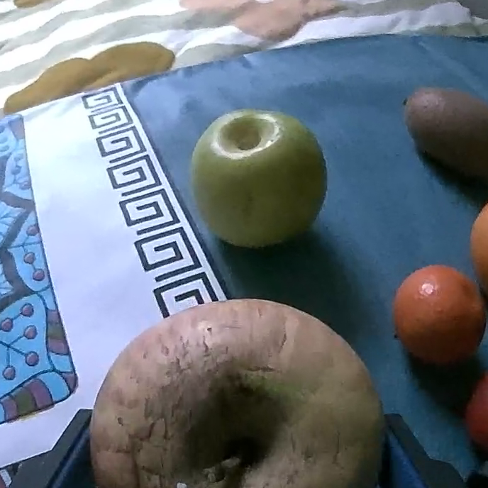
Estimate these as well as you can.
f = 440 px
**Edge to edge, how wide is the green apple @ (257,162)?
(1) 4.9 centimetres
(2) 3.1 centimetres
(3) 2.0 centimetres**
1

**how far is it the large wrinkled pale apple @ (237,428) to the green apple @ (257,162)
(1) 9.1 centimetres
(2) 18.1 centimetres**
1

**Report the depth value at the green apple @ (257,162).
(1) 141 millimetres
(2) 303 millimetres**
1

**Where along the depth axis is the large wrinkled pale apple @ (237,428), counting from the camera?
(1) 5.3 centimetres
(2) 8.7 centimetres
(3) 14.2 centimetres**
2

